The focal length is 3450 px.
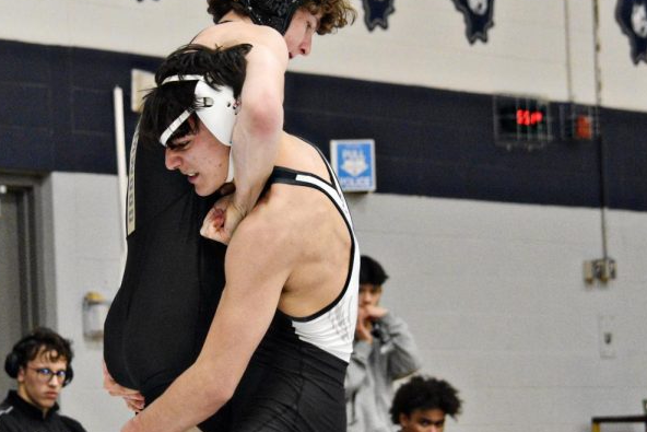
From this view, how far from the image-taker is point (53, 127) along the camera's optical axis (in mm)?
15566

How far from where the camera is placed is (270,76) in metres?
6.69

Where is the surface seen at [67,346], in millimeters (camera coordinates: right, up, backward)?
(-1000, -507, -13468)

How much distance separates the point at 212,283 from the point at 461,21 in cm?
1202

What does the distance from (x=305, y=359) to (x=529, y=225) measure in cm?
1238

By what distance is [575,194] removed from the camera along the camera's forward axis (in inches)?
770

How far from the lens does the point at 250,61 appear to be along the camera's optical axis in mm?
6730

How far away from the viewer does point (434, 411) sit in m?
14.5

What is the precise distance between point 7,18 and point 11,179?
0.74 m

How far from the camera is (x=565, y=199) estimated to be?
63.8ft

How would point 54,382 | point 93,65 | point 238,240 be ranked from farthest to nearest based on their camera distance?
1. point 93,65
2. point 54,382
3. point 238,240

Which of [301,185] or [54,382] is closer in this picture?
[301,185]

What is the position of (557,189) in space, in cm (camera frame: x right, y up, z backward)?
(132, 15, -1941)

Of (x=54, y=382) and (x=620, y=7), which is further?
(x=620, y=7)

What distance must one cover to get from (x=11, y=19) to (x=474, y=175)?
401cm

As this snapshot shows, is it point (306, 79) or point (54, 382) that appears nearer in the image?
point (54, 382)

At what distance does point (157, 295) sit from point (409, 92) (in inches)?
447

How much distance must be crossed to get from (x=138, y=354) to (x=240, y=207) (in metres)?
0.44

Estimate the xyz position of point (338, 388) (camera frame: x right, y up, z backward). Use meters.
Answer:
(0.03, -0.34, -6.81)

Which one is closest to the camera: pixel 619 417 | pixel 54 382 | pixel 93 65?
pixel 54 382

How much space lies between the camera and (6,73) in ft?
50.1

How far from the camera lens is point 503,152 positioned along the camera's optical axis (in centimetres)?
1898

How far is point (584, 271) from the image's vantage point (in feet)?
63.9
